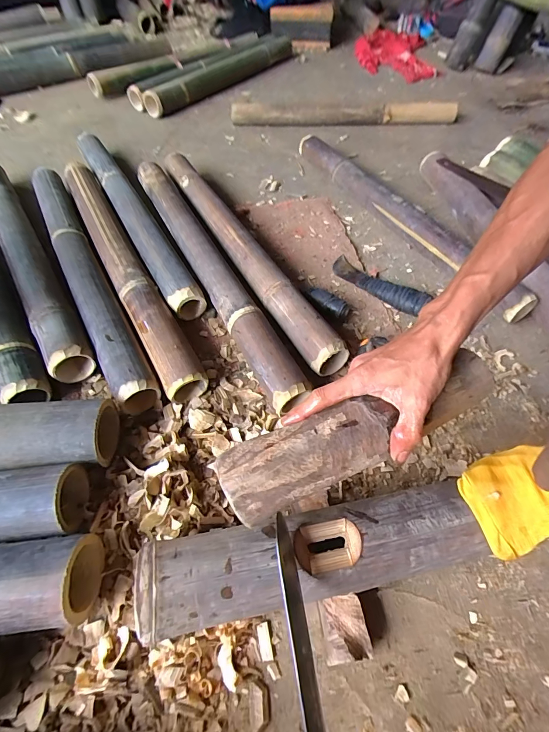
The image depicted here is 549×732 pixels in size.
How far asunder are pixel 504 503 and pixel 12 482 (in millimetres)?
493

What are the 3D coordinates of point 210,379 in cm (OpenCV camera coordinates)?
(-9.4, 2.0, 53.0)

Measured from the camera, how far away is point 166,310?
0.554m

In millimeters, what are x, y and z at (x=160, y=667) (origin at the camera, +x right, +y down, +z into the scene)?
(-109, 287, 343)

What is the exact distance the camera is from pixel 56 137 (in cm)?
100.7

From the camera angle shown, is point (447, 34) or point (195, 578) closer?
point (195, 578)

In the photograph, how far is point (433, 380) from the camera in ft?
0.965

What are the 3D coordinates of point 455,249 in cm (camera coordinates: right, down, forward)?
(31.8, -20.5, 63.1)

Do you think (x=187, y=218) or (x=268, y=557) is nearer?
(x=268, y=557)

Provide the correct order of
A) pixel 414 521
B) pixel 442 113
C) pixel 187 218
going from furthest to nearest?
pixel 442 113, pixel 187 218, pixel 414 521

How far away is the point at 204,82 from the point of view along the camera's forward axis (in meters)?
1.112

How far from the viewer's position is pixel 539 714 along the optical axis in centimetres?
34.7

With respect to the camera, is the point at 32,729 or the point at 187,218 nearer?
the point at 32,729

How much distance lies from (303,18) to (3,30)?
48.24 inches

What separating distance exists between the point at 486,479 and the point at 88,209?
0.777 m

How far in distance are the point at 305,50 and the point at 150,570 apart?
153.1 centimetres

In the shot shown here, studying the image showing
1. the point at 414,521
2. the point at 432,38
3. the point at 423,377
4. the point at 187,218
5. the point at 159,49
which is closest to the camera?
the point at 423,377

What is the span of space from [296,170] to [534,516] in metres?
0.839

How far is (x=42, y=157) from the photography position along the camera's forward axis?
3.127ft

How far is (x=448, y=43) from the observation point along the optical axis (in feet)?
3.990

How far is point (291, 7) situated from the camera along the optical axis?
45.56 inches

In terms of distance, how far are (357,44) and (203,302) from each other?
120.6 cm

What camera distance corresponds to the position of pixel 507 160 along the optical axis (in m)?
0.782
